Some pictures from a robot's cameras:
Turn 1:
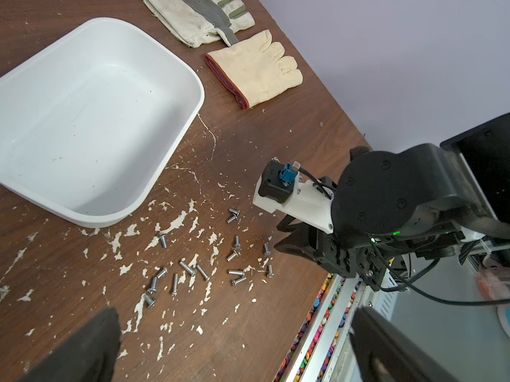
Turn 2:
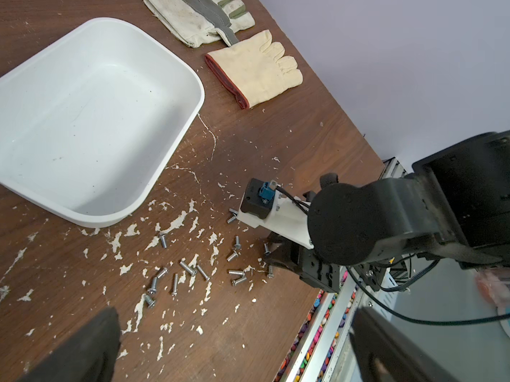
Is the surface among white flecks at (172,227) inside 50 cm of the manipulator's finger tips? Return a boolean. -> true
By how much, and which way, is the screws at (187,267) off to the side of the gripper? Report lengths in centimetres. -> 5.6 cm to the left
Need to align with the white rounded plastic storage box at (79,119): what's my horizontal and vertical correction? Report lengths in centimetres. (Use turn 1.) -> 19.2 cm to the left, 1.7 cm up
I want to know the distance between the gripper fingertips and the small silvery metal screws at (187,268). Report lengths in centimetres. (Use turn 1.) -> approx. 21.4 cm
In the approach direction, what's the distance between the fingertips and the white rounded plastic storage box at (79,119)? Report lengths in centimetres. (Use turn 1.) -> approx. 24.1 cm
